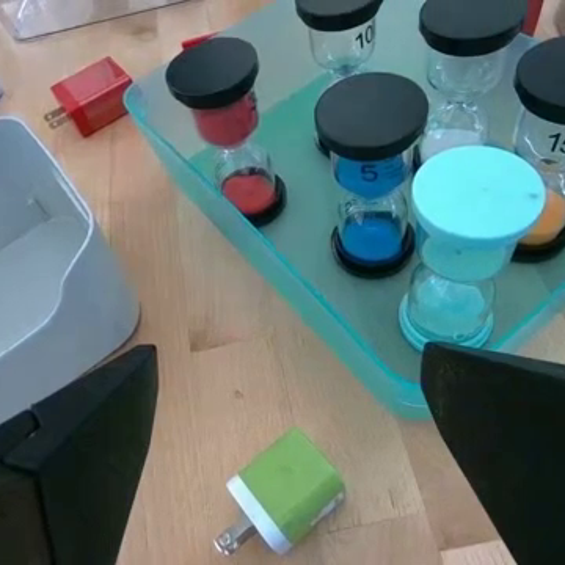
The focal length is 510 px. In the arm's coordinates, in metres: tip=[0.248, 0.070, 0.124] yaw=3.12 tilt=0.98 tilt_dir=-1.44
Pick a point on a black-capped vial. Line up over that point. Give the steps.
Black-capped vial: pixel (371, 110)
Going straight down, the gripper lands at: (339, 486)
Gap right in the picture ≈ 0.031 m
Gap up in the picture ≈ 0.130 m
Picture right, in the arm's axes = (cos(yaw), sin(yaw)) = (cos(3.12), sin(3.12)) = (-1.000, 0.022)
Picture up, in the arm's axes = (-sin(yaw), cos(yaw)) = (-0.022, -1.000)
Move = gap right × picture right + gap up × picture up = 0.031 × (-1.000, 0.022) + 0.130 × (-0.022, -1.000) = (-0.034, -0.129) m
Goal = tip + move = (0.248, 0.070) + (-0.034, -0.129) = (0.214, -0.059) m
Distance to move = √((-0.034)² + (-0.129)²) = 0.133 m
Lined up already (within 0.02 m)? 0.133 ≥ 0.02, so no
